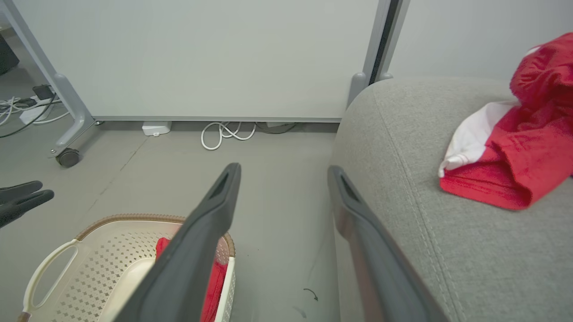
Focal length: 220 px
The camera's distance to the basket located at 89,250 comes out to 37.9 centimetres.
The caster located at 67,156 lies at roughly 68.0 centimetres from the camera.
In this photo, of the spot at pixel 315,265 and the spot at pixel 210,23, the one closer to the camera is the spot at pixel 315,265.
